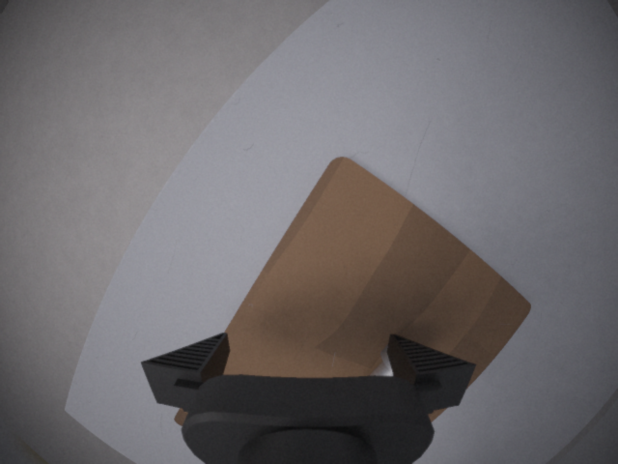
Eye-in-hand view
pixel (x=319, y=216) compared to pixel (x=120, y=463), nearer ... pixel (x=319, y=216)
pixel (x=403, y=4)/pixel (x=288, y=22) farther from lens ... pixel (x=288, y=22)
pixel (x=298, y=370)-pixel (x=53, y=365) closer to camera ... pixel (x=298, y=370)
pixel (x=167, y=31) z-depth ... 67.1 cm
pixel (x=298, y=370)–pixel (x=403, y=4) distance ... 26.5 cm
